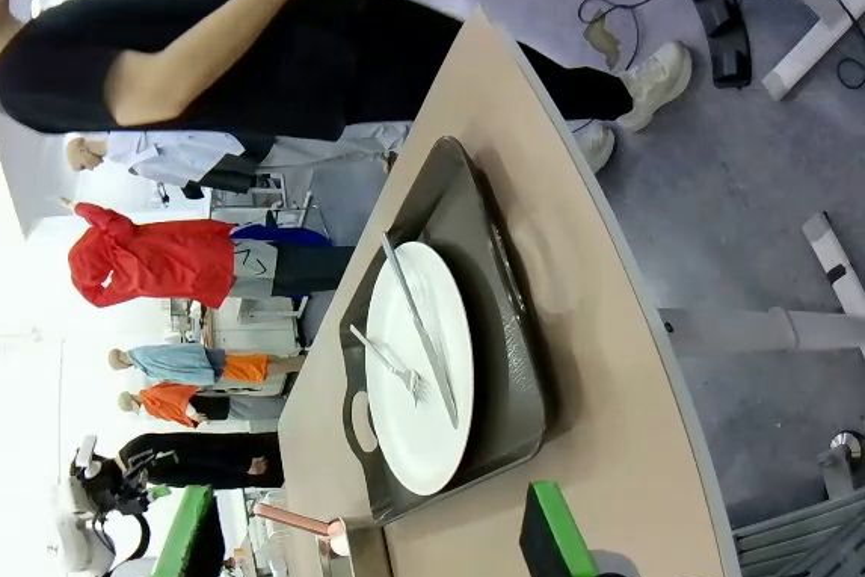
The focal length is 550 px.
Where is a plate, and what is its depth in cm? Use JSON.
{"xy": [420, 366], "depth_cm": 56.9}
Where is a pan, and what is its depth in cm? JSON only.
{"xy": [354, 561], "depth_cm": 67.5}
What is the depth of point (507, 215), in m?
0.430
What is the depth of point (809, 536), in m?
0.676
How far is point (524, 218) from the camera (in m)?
0.409
